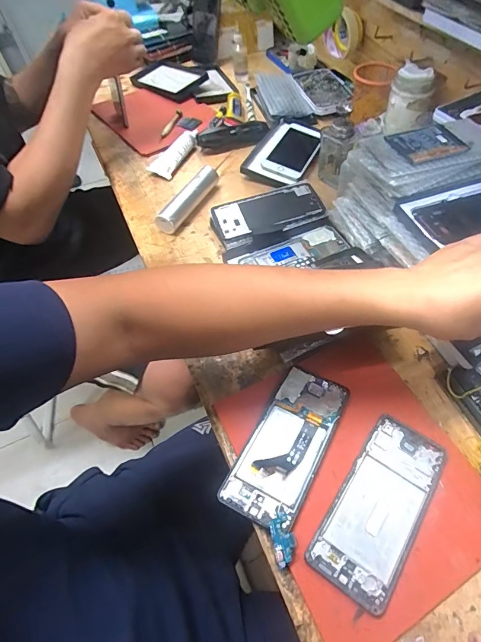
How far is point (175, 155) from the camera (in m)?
0.67
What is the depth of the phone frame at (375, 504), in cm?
35.7
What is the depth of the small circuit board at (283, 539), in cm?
32.8
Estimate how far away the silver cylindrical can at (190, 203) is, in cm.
60.0
